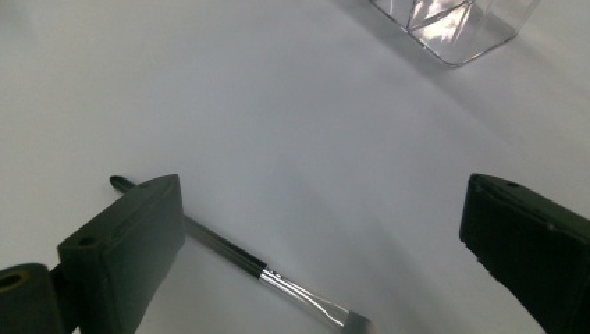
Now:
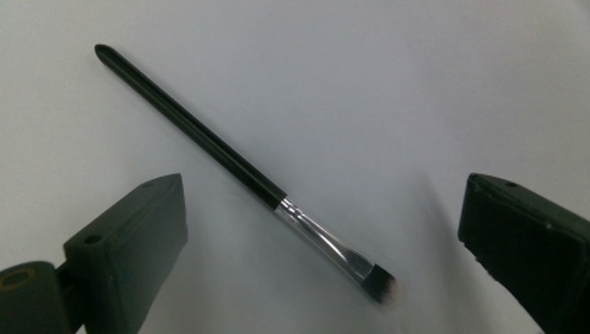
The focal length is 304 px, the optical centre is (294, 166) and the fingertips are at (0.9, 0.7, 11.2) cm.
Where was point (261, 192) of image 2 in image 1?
[245, 265]
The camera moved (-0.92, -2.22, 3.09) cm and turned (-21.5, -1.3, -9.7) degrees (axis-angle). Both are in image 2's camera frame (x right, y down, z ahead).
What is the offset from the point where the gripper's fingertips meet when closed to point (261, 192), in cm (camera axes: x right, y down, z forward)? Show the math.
Same point in image 1: (245, 265)
Lens distortion: small
With the camera's turn undone = (245, 265) rotated by (21.5, 1.3, 9.7) degrees = (248, 139)
Disparity in y = 139 - 192 = -53 px
Pixels from centre = 139 - 166 = -27 px
Depth = (focal length * move down - pixels from centre * move ahead) / disparity = (304 * (-2.22) - (-27) * 3.09) / (-53) = (-674.88 - (-83.43)) / (-53) = -591.45 / (-53) = 11.2 cm
Right of the camera = (x - centre x) * depth / focal length = (261 - 294) * 11.2 / 304 = -1.2 cm
Down from the camera = (y - centre y) * depth / focal length = (192 - 166) * 11.2 / 304 = 1.0 cm
Offset = (right, down, depth) - fingertips = (-1.2, 1.0, 11.2) - (0.9, 0.7, 11.2) = (-2.1, 0.3, 0.0) cm
If I closed now, would that point be between the fingertips? maybe
